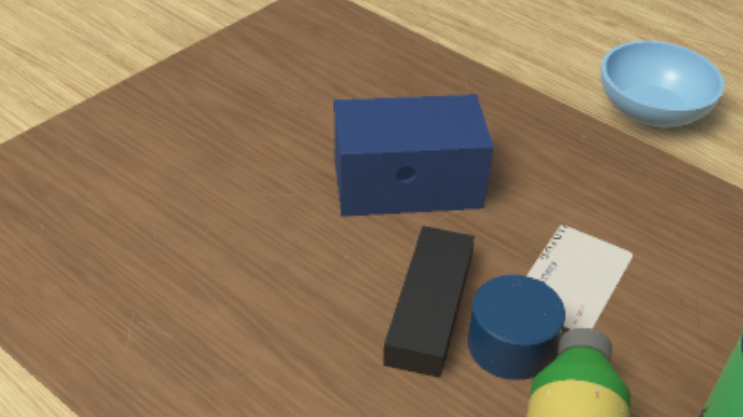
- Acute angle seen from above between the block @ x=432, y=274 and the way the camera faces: 14 degrees
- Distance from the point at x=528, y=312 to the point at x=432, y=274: 7.0 centimetres
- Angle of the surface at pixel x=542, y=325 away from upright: 90 degrees
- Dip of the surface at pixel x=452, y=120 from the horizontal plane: 0 degrees
